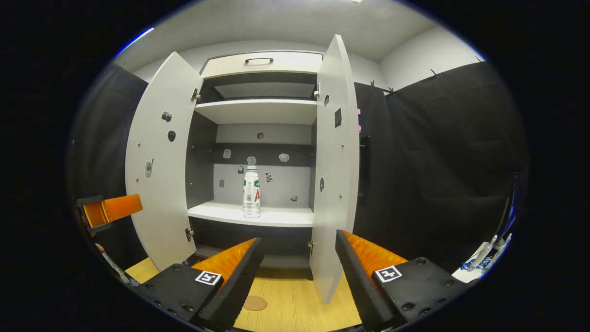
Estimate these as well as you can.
Depth check: which is nearer the camera, the surface at x=308, y=66 or the surface at x=420, y=117? Reply in plain English.
That would be the surface at x=308, y=66.
Give me the depth of the cabinet shelf seen at x=282, y=217. Round it. Reply in plain English.
I'd estimate 56 centimetres.
Let me know whether the surface at x=210, y=113 is farther from the camera than 30 centimetres.
Yes.
